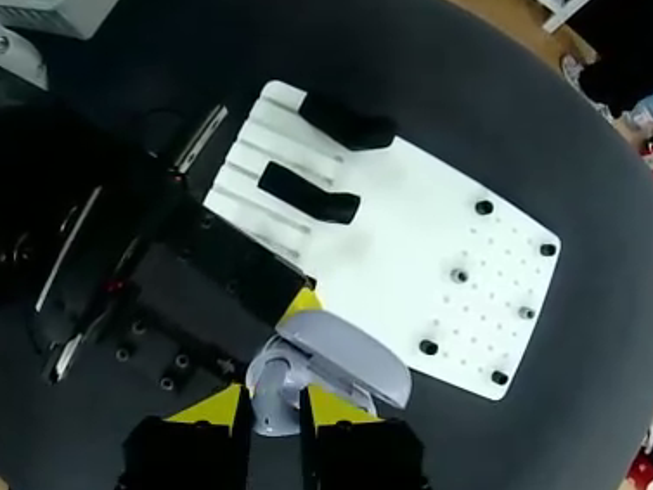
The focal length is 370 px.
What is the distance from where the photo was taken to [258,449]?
0.256 meters

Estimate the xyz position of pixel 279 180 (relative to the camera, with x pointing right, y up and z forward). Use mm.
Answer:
(-30, 42, 237)

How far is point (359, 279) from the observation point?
10.51 inches

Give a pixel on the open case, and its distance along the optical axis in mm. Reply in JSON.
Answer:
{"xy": [329, 354], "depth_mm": 106}

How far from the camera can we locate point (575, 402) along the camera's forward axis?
301 mm

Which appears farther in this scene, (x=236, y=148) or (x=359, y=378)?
(x=236, y=148)

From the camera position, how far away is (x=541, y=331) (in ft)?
0.969

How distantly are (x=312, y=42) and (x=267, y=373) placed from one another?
0.272 m

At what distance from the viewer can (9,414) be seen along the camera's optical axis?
218 millimetres

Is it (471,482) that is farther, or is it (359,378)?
(471,482)

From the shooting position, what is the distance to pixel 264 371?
0.119m

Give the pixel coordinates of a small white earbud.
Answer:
[274,411]

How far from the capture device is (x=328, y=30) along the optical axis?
0.930ft

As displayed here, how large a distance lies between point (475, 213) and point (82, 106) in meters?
0.346

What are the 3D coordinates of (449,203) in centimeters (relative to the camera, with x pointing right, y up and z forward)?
(9.8, 3.3, 28.1)

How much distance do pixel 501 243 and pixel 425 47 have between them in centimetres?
18.7

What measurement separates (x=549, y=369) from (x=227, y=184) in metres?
0.337

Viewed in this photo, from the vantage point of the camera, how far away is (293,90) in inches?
10.50
